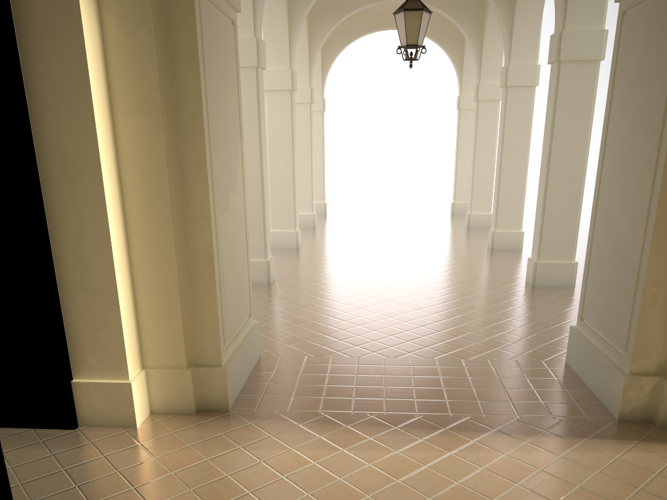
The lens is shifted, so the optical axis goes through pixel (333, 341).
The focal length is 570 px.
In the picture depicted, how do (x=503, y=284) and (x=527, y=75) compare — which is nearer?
(x=503, y=284)

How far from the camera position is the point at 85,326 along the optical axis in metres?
4.77

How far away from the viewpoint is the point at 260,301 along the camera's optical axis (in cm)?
910

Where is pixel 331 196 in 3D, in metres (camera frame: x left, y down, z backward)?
(0.12, -7.42, -29.26)

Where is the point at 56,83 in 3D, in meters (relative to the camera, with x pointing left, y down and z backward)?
(2.02, -1.89, -4.17)

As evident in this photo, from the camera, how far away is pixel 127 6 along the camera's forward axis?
4243 millimetres

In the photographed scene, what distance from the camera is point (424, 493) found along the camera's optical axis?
158 inches

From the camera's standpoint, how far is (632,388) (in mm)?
4950

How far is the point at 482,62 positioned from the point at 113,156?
14066 mm

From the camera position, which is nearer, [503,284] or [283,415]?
[283,415]

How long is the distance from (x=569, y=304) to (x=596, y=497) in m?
5.43

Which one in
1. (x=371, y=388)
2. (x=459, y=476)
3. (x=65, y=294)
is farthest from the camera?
(x=371, y=388)

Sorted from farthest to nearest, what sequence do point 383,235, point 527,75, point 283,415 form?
point 383,235 → point 527,75 → point 283,415

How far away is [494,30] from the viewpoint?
1523cm

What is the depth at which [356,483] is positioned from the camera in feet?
13.6

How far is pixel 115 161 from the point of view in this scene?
4.57 metres

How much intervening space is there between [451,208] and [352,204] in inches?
219

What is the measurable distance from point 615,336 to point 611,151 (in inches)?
69.7

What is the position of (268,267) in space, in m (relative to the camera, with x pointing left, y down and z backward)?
(1.16, -1.32, -10.22)

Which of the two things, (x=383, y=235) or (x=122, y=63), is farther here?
(x=383, y=235)

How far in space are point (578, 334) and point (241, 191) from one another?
3.85 m

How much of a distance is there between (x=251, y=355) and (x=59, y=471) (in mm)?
2396

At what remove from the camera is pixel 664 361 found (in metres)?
4.91
